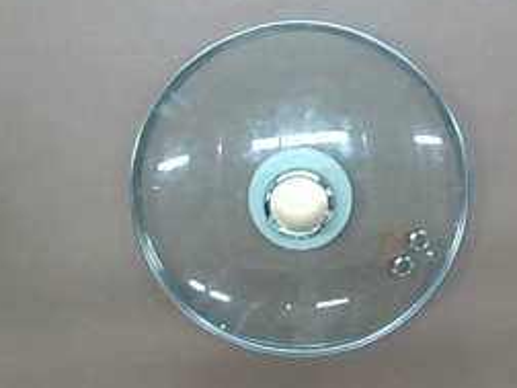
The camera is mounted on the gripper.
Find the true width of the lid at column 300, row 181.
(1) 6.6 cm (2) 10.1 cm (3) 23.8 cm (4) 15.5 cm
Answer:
3
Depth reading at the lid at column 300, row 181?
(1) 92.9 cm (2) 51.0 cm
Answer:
2
